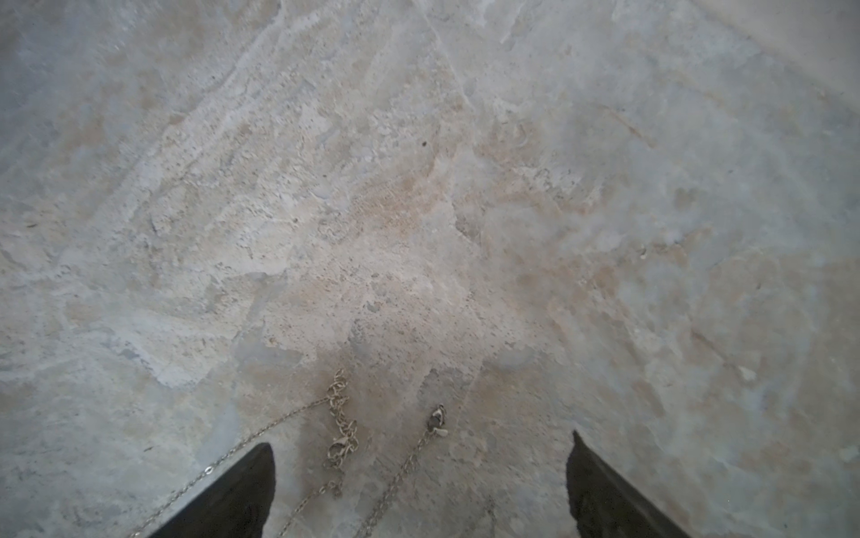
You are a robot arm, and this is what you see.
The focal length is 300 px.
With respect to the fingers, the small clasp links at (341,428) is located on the left.
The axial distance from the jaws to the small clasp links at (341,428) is 17 millimetres.
